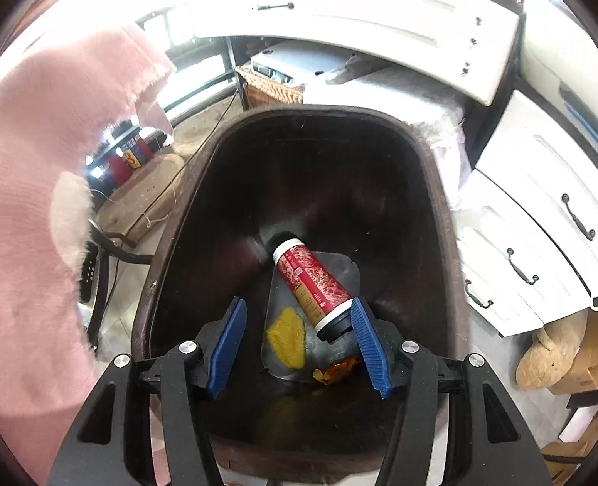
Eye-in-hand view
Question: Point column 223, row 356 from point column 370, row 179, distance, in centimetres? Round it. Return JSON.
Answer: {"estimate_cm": 25}

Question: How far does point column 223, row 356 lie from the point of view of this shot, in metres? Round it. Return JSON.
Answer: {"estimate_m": 0.08}

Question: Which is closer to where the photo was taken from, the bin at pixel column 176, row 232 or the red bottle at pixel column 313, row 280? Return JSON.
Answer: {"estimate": "bin"}

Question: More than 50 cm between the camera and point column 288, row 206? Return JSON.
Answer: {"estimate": false}

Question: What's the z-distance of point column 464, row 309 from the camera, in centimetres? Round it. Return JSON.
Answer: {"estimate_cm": 11}

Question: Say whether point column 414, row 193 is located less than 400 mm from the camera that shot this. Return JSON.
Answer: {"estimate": true}

